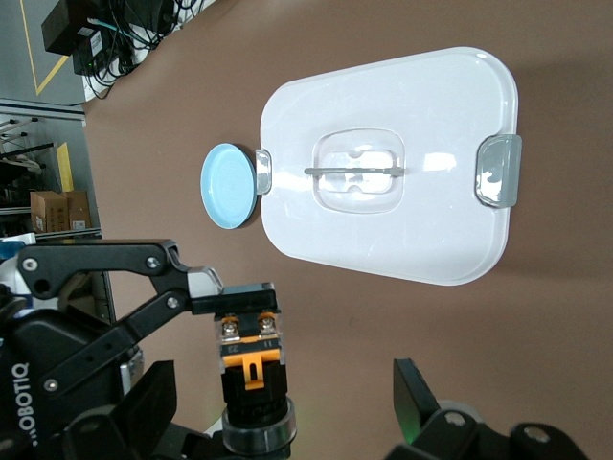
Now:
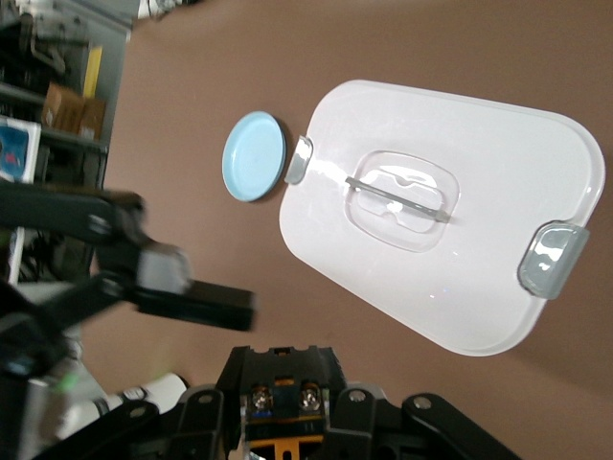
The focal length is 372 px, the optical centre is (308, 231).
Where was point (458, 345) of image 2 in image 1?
[451, 277]
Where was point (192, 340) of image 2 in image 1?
hidden
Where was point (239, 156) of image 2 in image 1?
[216, 190]
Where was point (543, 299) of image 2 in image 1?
[505, 208]
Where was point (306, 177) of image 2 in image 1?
[273, 183]
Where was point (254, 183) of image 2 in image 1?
[237, 209]
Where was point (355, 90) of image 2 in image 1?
[288, 92]
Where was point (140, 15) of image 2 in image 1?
[88, 98]
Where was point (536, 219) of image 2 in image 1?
[473, 142]
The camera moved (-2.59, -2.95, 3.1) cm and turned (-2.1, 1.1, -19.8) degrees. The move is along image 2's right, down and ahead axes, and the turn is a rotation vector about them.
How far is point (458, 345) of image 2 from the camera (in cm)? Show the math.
In image 1: (451, 277)
Lens distortion: small
Without the rotation = (451, 277) rotated by (2.1, -1.1, 19.8) degrees = (421, 307)
Disparity in y = 307 - 345 = -38 px
Pixels from centre = 307 - 231 = 76 px
Depth = (focal length * move down - pixels from centre * move ahead) / disparity = (372 * (-2.95) - 76 * 3.1) / (-38) = (-1097.4 - 235.6) / (-38) = -1333 / (-38) = 35.1 cm
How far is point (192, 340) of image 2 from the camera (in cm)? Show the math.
In image 1: hidden, so can't triangulate
Depth ~ 86.6 cm
